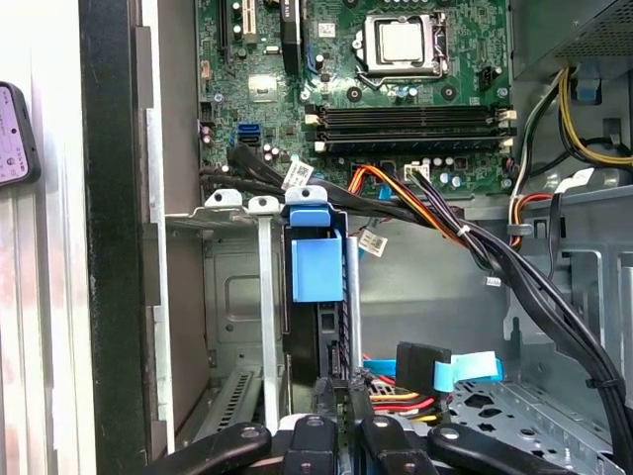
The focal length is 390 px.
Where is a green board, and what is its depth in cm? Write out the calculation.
Location: (478, 29)
Endpoints: (200, 93), (501, 93)
Size in the image = 501 - 200 = 301 px
Real size ~ 23.8 cm
Depth = focal length * real size / size in the image = 390 * 23.8 / 301 = 30.8 cm
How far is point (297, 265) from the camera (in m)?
0.163
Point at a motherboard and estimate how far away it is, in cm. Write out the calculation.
Location: (330, 84)
Endpoints: (200, 98), (509, 98)
Size in the image = 509 - 200 = 309 px
Real size ~ 24.4 cm
Depth = focal length * real size / size in the image = 390 * 24.4 / 309 = 30.8 cm
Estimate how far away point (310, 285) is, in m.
0.163
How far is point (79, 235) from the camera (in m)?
0.314
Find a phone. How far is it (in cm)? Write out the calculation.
Location: (18, 150)
Endpoints: (20, 90), (20, 182)
Size in the image = 182 - 90 = 92 px
Real size ~ 7.3 cm
Depth = focal length * real size / size in the image = 390 * 7.3 / 92 = 30.9 cm
